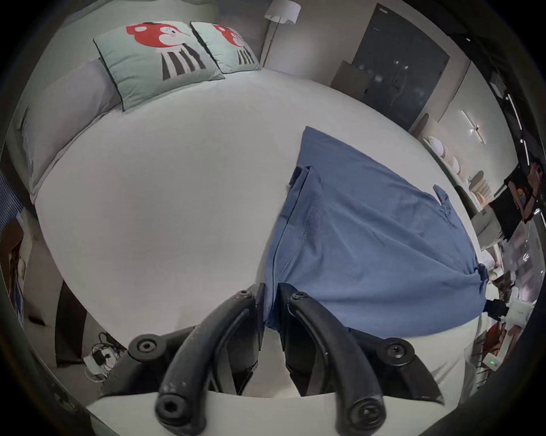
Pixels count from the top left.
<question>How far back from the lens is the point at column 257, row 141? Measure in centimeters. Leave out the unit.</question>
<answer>22.4</answer>
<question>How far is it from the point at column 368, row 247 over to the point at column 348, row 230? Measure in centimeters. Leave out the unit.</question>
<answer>3.4</answer>
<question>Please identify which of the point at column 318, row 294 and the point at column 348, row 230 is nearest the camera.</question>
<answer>point at column 318, row 294</answer>
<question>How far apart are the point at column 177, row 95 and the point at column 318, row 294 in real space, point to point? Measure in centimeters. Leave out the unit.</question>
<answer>52.8</answer>
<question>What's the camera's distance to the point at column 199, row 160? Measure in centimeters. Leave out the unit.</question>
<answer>18.0</answer>
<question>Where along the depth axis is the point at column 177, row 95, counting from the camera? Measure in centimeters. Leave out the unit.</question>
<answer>30.0</answer>
